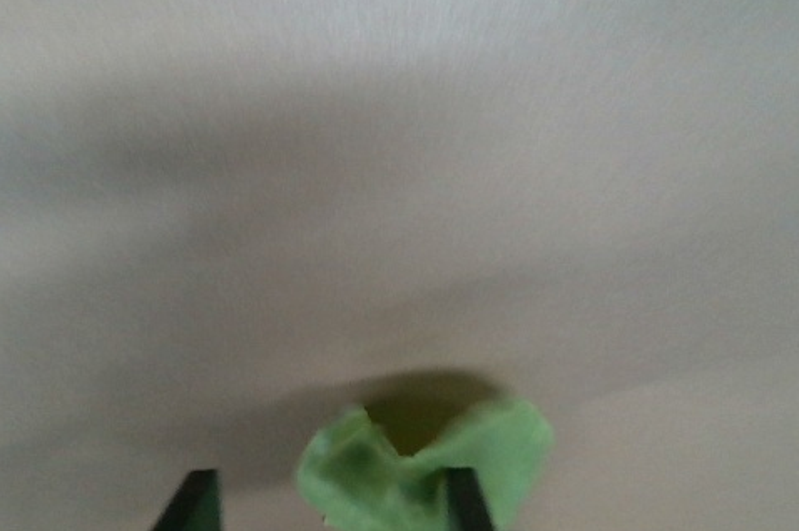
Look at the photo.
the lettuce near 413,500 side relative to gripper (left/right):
Right.
